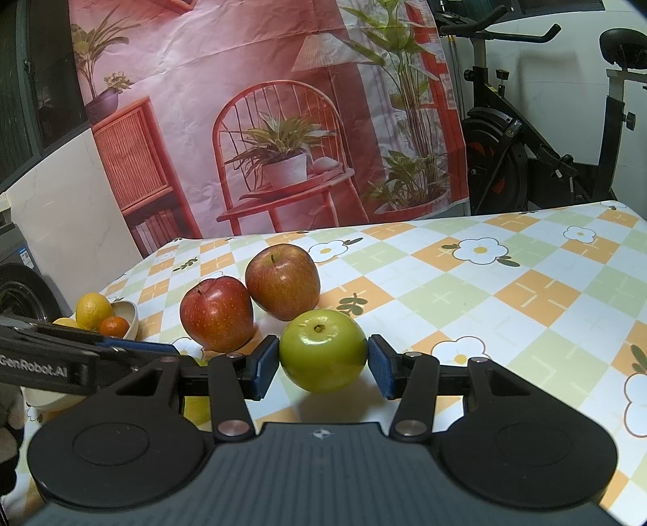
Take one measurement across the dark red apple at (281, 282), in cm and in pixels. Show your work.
True size ~ 5.7 cm
Endpoints: (252, 298), (315, 265)
Size in the image = sqrt((315 - 252)**2 + (298 - 265)**2) = 71 px
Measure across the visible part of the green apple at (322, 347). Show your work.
True size ~ 4.0 cm
Endpoints: (319, 309), (327, 391)
Size in the image = sqrt((327 - 319)**2 + (391 - 309)**2) = 82 px
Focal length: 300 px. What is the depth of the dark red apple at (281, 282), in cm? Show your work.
Distance from the camera = focal length * true size / size in the image = 300 * 5.7 / 71 = 24.1 cm
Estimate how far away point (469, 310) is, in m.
0.200
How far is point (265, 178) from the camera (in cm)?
86.7
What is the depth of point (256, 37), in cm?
68.5
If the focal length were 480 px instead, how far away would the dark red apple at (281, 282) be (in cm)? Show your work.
Distance from the camera = focal length * true size / size in the image = 480 * 5.7 / 71 = 38.5 cm
